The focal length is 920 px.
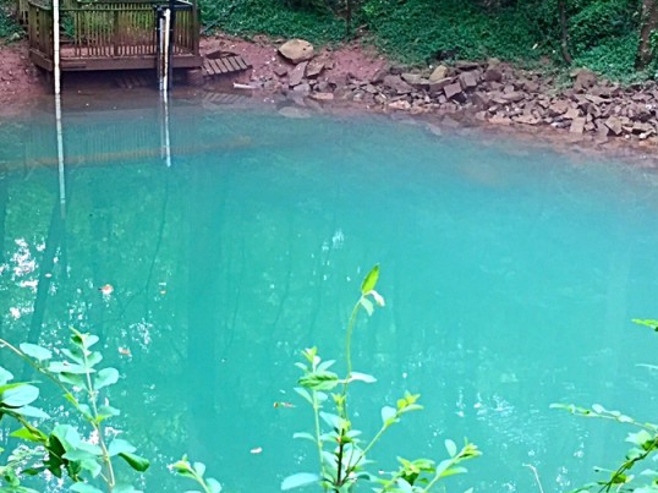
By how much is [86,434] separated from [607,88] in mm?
10529

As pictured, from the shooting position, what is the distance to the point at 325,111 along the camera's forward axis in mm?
14249

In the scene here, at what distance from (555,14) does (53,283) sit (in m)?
9.49

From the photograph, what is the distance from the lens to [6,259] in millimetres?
8285

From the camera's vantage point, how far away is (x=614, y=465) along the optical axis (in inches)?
209

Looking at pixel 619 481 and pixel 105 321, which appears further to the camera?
pixel 105 321

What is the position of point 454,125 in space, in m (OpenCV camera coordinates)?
(1.79, -1.75, 13.48)

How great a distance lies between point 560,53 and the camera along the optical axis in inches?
550

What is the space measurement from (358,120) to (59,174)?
15.8 ft

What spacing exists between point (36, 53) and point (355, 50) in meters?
5.29

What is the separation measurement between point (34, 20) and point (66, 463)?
14236 millimetres

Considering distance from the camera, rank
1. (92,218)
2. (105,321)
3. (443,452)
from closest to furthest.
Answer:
1. (443,452)
2. (105,321)
3. (92,218)

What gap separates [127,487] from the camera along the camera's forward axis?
1580 millimetres

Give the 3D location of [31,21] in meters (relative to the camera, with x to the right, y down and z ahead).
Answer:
(-4.82, -3.65, 14.55)

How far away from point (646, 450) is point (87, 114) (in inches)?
489

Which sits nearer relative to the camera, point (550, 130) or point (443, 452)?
point (443, 452)

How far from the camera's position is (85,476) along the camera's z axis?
5.92 ft

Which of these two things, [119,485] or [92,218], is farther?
[92,218]

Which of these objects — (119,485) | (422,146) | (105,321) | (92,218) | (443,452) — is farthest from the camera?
(422,146)

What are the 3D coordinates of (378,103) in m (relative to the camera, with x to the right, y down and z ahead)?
(0.76, -2.25, 14.56)

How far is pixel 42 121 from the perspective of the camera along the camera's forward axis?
12.9m

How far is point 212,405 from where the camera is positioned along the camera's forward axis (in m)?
5.96

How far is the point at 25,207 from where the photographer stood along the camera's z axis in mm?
9681
